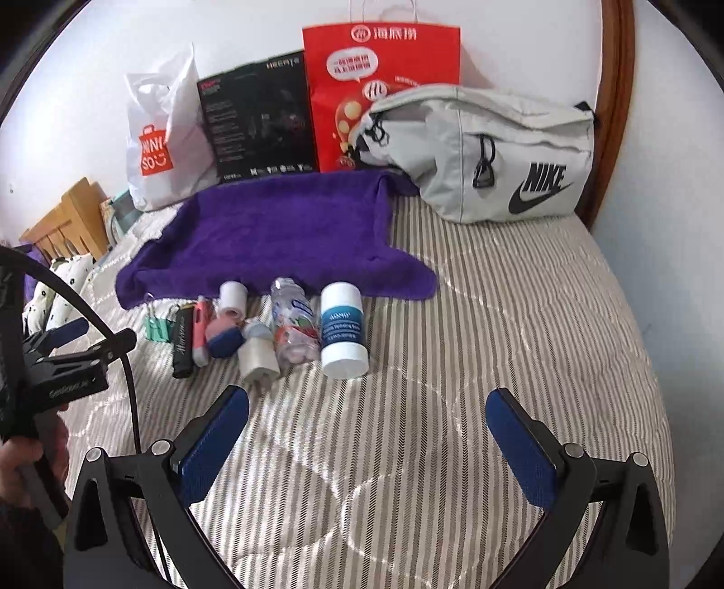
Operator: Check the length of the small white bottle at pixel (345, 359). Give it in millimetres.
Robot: About 80 millimetres, I think.
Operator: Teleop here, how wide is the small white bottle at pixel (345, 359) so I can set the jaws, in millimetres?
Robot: Looks like 34 millimetres.
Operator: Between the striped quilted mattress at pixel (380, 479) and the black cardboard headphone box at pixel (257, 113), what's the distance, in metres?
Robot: 0.53 metres or so.
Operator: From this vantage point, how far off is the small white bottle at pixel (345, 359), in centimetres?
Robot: The camera is 19 centimetres from the small white bottle at pixel (345, 359).
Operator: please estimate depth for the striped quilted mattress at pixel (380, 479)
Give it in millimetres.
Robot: About 165 millimetres from the camera.
